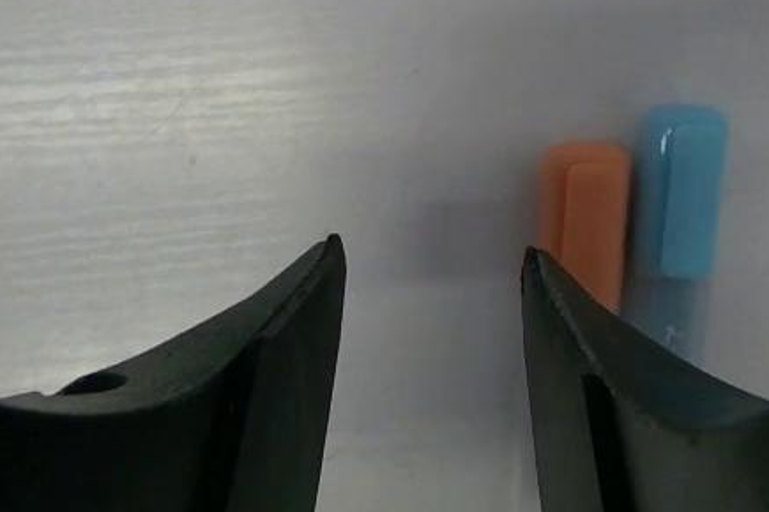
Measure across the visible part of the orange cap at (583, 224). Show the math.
Real size ≈ 2.3 cm
Edge pixels: (539, 221), (626, 227)
Size in pixels = √((626 - 539)² + (227 - 221)²) = 87 px
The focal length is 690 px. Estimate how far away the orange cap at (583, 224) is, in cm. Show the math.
Depth = focal length × real size / size in pixels = 690 × 2.3 / 87 = 18.2 cm
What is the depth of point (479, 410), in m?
0.196
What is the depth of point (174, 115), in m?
0.177
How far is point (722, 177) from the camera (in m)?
0.182
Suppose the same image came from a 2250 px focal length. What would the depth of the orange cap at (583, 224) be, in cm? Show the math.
Depth = focal length × real size / size in pixels = 2250 × 2.3 / 87 = 59.5 cm
